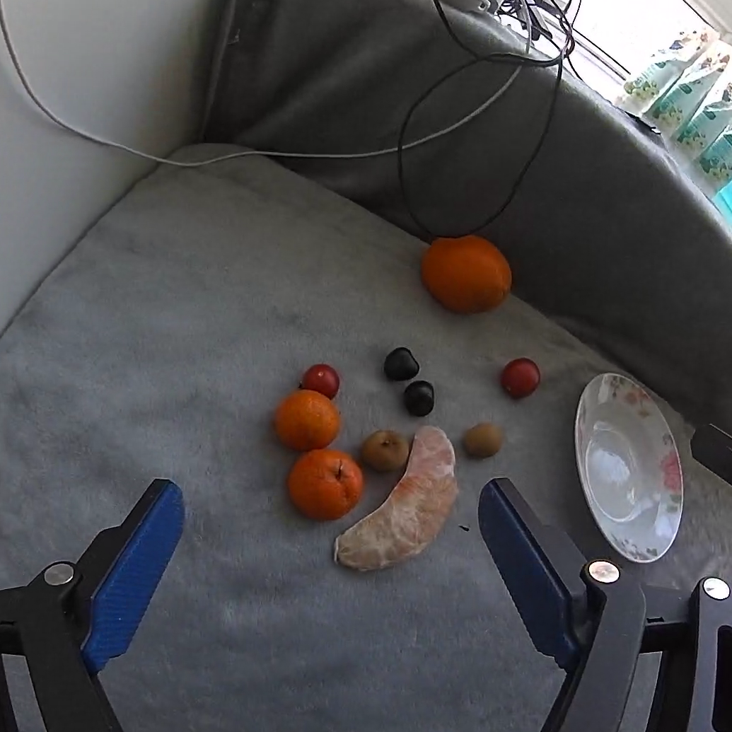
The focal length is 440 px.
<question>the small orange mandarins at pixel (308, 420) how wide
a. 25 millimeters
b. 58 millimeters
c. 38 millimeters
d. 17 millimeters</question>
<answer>c. 38 millimeters</answer>
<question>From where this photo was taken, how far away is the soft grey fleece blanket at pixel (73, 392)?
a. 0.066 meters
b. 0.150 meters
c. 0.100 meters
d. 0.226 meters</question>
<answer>d. 0.226 meters</answer>
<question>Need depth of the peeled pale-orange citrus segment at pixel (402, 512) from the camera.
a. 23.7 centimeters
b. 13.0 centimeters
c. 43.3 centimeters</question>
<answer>a. 23.7 centimeters</answer>
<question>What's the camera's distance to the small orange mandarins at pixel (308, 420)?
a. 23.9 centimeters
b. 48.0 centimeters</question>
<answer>a. 23.9 centimeters</answer>
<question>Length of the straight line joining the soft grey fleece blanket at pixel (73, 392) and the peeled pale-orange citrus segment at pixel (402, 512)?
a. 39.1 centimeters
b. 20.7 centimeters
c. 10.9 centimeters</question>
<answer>b. 20.7 centimeters</answer>
